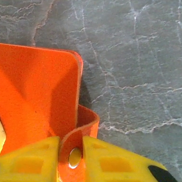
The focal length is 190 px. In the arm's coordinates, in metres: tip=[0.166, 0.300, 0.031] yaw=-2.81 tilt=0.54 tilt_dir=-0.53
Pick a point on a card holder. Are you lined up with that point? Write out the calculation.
Card holder: pixel (27, 91)
Where the gripper would land: (72, 145)
Offset right in the picture ≈ -0.026 m
Offset up in the picture ≈ 0.026 m
Picture right, in the arm's axes = (cos(yaw), sin(yaw)) = (cos(-2.81), sin(-2.81)) = (-0.946, -0.326)
Picture up, in the arm's axes = (-sin(yaw), cos(yaw)) = (0.326, -0.946)
Move = offset right × picture right + offset up × picture up = -0.026 × (-0.946, -0.326) + 0.026 × (0.326, -0.946) = (0.033, -0.016) m
Target = tip + move = (0.166, 0.300) + (0.033, -0.016) = (0.199, 0.284) m
Length of the move = √(0.033² + (-0.016)²) = 0.037 m
Lined up (within 0.02 m)? 0.037 ≥ 0.02, so no
